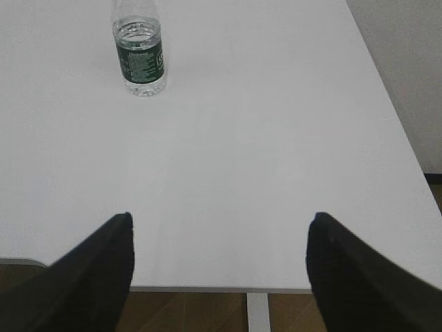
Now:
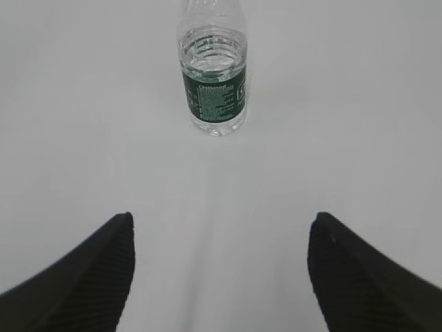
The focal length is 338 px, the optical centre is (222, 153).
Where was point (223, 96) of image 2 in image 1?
[147, 61]
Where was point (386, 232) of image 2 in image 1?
[260, 143]
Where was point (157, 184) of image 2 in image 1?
[102, 128]
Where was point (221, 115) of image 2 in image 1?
[147, 77]
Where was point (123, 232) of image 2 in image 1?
on the gripper
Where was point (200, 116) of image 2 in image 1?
[132, 79]
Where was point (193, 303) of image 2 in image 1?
[135, 193]
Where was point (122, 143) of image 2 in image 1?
[72, 104]
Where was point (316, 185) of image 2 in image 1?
[216, 121]
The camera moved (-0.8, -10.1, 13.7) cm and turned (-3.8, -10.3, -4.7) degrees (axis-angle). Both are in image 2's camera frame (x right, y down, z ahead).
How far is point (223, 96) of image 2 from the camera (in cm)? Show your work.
In image 1: (147, 61)
Lens distortion: small
With the camera's turn undone = (147, 61) rotated by (3.8, 10.3, 4.7) degrees = (217, 35)
Disparity in y = 35 − 96 = -61 px
Pixels from centre = 35 − 153 = -118 px
Depth = (focal length × move down − pixels from centre × move ahead) ÷ disparity = (338 × (-10.1) − (-118) × 13.7) ÷ (-61) = (-3413.8 − (-1616.6)) ÷ (-61) = -1797.2 ÷ (-61) = 29.5 cm
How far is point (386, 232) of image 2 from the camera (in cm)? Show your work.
In image 1: (260, 143)
Lens distortion: small
With the camera's turn undone = (260, 143) rotated by (3.8, 10.3, 4.7) degrees = (325, 125)
Disparity in y = 125 − 232 = -107 px
Pixels from centre = 125 − 153 = -28 px
Depth = (focal length × move down − pixels from centre × move ahead) ÷ disparity = (338 × (-10.1) − (-28) × 13.7) ÷ (-107) = (-3413.8 − (-383.6)) ÷ (-107) = -3030.2 ÷ (-107) = 28.3 cm
